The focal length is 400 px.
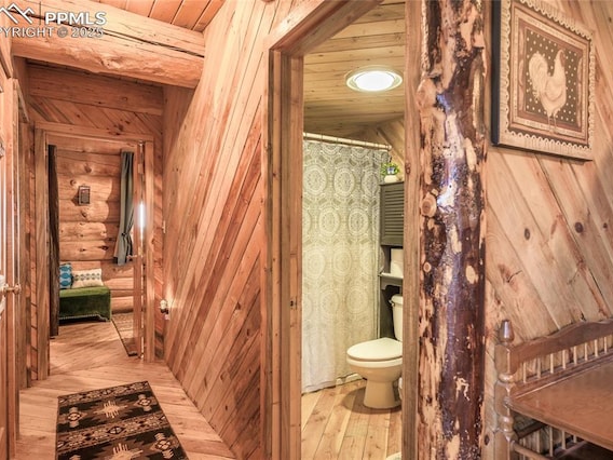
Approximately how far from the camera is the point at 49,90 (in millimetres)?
3633

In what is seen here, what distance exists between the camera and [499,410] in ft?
3.58

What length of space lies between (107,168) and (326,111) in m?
4.08

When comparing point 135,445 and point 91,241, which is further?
point 91,241

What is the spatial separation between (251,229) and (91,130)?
8.38 ft

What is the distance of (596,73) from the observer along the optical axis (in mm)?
1387

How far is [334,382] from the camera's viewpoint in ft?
11.3

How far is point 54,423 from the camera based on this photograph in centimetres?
285

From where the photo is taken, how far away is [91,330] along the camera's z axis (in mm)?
5270

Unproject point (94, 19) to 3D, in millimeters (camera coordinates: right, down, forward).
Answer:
(-1347, -1335, 2577)

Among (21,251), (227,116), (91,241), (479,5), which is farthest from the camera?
(91,241)

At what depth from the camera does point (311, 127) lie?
455cm

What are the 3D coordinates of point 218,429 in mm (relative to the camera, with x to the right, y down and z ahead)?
(-582, 1321, 2668)

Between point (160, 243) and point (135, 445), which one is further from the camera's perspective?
point (160, 243)

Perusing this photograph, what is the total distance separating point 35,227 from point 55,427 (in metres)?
1.72

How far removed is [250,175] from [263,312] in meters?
0.73

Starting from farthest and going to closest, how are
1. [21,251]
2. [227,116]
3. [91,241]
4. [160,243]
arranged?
1. [91,241]
2. [160,243]
3. [21,251]
4. [227,116]

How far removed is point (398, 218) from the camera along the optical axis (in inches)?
136

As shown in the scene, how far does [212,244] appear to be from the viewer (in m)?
2.73

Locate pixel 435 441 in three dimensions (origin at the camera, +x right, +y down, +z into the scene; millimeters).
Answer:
(341, 558, 1048)

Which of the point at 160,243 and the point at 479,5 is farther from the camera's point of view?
the point at 160,243

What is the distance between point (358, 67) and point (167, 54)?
54.1 inches

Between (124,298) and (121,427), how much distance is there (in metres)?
3.96
